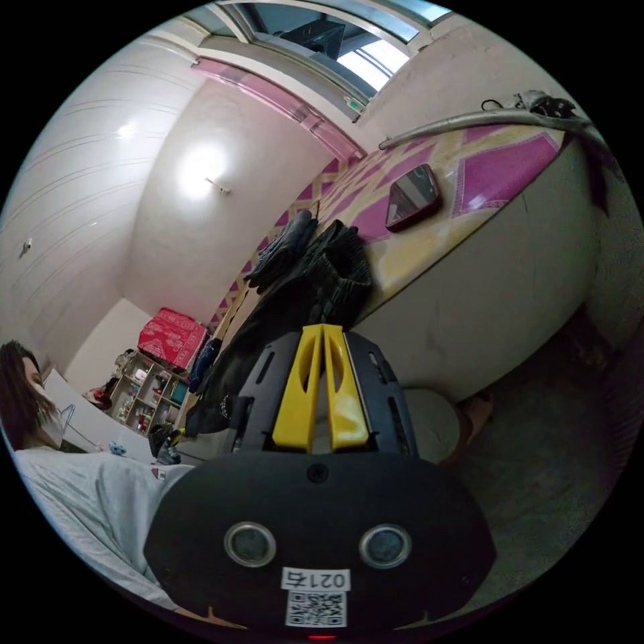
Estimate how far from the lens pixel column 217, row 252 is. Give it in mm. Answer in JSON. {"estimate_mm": 2431}
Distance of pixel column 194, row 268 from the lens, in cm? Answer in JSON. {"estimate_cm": 255.8}
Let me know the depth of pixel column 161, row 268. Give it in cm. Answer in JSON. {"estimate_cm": 246.9}
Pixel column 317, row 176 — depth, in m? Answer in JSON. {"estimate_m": 1.842}
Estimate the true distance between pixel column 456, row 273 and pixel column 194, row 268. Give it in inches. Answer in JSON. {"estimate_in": 132.2}
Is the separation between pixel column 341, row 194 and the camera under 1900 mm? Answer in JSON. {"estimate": true}
